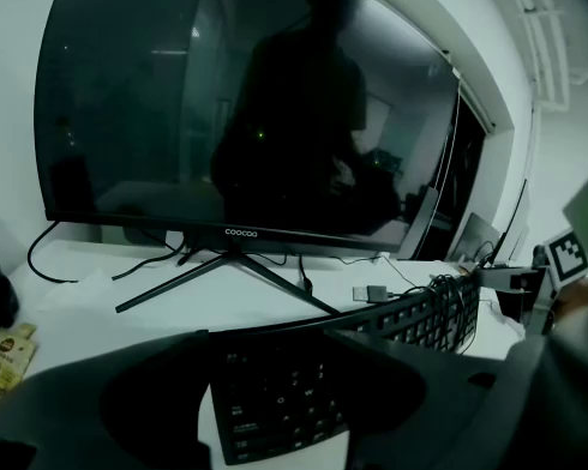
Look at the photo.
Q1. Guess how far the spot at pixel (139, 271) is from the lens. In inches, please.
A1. 9.4 inches

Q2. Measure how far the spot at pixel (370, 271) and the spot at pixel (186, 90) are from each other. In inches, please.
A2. 20.1 inches

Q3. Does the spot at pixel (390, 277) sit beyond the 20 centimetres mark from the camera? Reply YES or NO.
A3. YES

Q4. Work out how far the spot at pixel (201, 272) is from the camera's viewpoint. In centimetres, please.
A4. 27.9 centimetres

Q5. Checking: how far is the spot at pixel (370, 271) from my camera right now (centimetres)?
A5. 46.3 centimetres

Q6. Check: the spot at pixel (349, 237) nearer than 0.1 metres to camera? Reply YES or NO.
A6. NO

